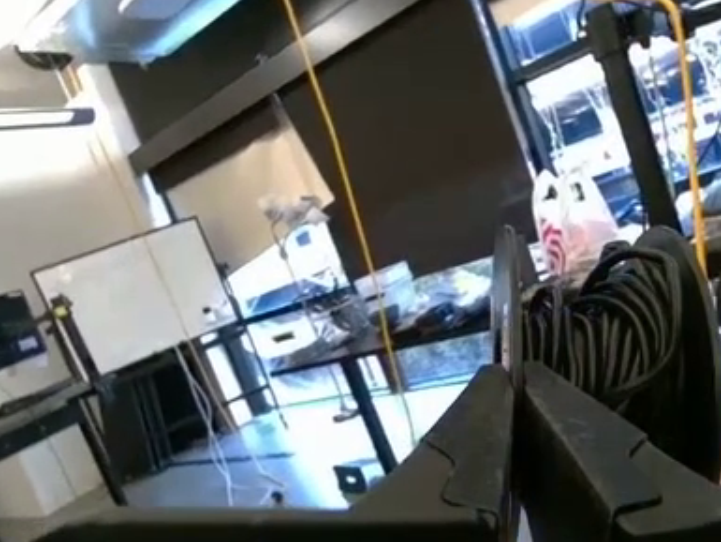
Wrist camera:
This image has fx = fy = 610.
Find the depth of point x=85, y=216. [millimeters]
4391 millimeters

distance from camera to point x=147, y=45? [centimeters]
409.5 centimeters

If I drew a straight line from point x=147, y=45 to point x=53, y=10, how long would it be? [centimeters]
76.3 centimeters

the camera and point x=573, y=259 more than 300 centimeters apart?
no

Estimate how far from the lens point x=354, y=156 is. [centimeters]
379.4 centimeters

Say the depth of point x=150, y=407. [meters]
4.380 meters

